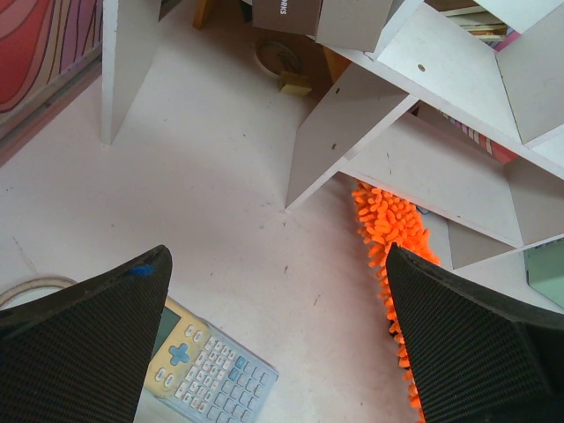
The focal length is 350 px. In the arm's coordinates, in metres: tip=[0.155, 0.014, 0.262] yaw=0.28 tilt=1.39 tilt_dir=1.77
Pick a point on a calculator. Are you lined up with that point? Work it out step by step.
Calculator: pixel (203, 374)
Where the gripper would land if lowered vertically: (173, 334)
Gap right in the picture ≈ 0.034 m
Gap up in the picture ≈ -0.035 m
Picture right, in the arm's axes = (cos(yaw), sin(yaw)) = (cos(0.28), sin(0.28)) = (0.961, 0.276)
Picture up, in the arm's axes = (-sin(yaw), cos(yaw)) = (-0.276, 0.961)
Move = gap right * picture right + gap up * picture up = 0.034 * (0.961, 0.276) + (-0.035) * (-0.276, 0.961) = (0.042, -0.024) m
Target = tip + move = (0.155, 0.014) + (0.042, -0.024) = (0.197, -0.010) m
Distance to move = sqrt(0.042^2 + (-0.024)^2) = 0.048 m
Lined up (within 0.02 m)? 0.048 >= 0.02, so no
